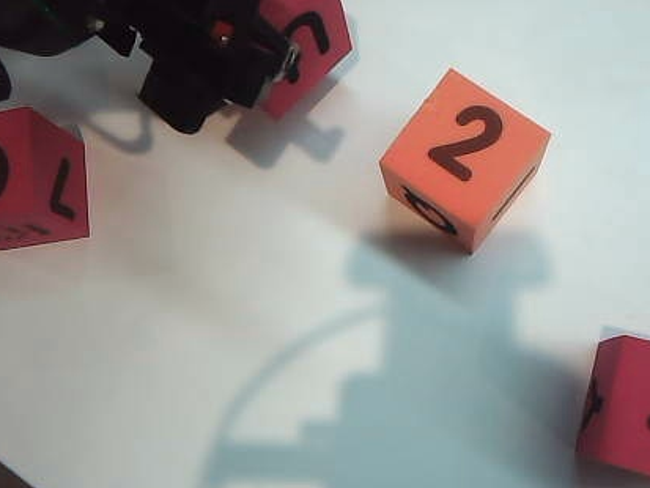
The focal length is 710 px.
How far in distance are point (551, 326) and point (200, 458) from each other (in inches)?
6.90

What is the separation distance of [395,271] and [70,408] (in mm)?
174

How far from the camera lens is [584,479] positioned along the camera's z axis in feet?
1.008

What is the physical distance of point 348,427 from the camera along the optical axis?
32.9 centimetres

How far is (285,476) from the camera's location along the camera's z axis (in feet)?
1.081

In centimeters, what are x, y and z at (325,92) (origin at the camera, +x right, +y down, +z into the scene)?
(0.0, -7.7, 36.5)

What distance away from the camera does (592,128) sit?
338mm

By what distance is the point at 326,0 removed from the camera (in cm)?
30.4

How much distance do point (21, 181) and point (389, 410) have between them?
7.72 inches

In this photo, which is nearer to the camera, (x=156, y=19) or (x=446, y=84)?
(x=156, y=19)

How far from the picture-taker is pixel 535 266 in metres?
0.329

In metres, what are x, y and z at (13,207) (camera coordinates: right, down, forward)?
(-0.139, -0.016, 0.326)

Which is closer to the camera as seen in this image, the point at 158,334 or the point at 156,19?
the point at 156,19

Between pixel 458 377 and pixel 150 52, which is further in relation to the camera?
pixel 458 377

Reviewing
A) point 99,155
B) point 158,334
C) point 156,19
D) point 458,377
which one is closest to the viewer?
point 156,19

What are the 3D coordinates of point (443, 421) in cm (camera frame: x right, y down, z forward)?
(5.4, 8.1, 32.2)

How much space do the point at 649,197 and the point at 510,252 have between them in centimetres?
6.7

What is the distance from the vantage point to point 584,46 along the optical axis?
347 millimetres

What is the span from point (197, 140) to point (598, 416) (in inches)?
9.10

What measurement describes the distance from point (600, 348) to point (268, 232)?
0.164 meters

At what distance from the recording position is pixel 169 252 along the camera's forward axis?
362 millimetres

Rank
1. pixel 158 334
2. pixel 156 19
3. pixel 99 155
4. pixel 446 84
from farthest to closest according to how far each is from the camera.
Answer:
pixel 99 155 > pixel 158 334 > pixel 446 84 > pixel 156 19

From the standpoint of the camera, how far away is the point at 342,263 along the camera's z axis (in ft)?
1.133
